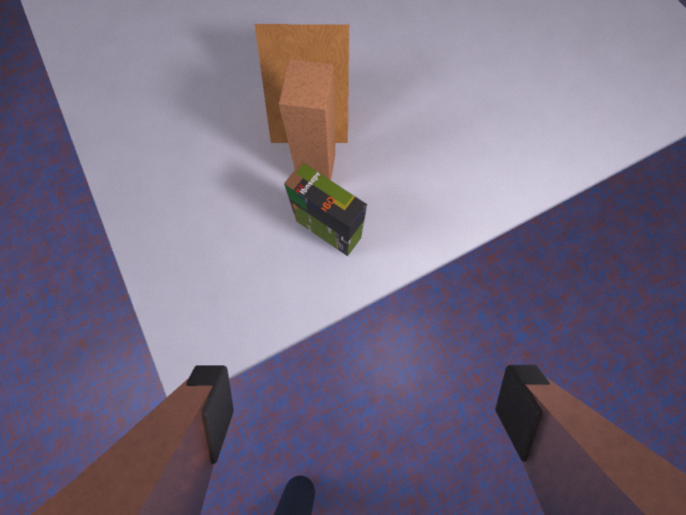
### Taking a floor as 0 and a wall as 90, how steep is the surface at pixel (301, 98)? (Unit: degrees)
0°

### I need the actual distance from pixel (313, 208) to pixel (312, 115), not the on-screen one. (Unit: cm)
9.6 centimeters

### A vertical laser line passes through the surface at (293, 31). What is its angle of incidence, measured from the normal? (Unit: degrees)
57°

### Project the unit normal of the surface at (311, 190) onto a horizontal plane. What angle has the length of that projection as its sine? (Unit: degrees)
0°

